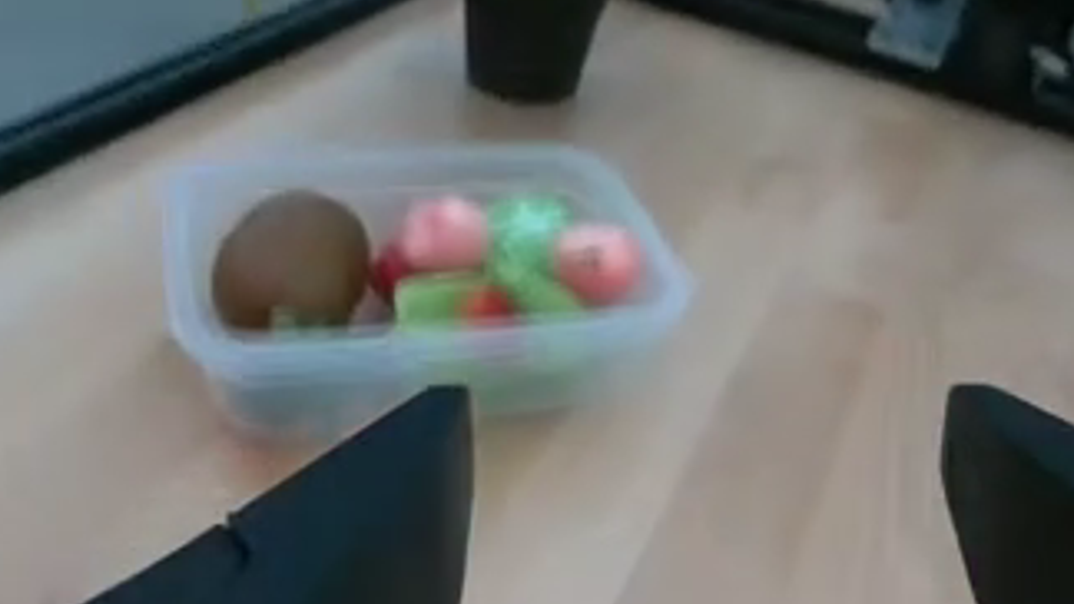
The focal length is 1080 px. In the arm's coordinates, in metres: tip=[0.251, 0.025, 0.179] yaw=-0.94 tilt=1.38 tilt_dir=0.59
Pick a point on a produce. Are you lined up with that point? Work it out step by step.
Produce: at (452, 263)
Where the gripper would land if lowered straight down: below the picture
Offset right in the picture: about -0.044 m
Offset up in the picture: about 0.240 m
Picture right, in the arm's axes = (cos(yaw), sin(yaw)) = (cos(-0.94), sin(-0.94)) = (0.590, -0.808)
Picture up, in the arm's axes = (-sin(yaw), cos(yaw)) = (0.808, 0.590)
Move = offset right * picture right + offset up * picture up = -0.044 * (0.590, -0.808) + 0.240 * (0.808, 0.590) = (0.168, 0.177) m
Goal = tip + move = (0.251, 0.025) + (0.168, 0.177) = (0.419, 0.202) m
Length of the move = sqrt(0.168^2 + 0.177^2) = 0.244 m
Lined up (within 0.02 m)? 0.244 >= 0.02, so no
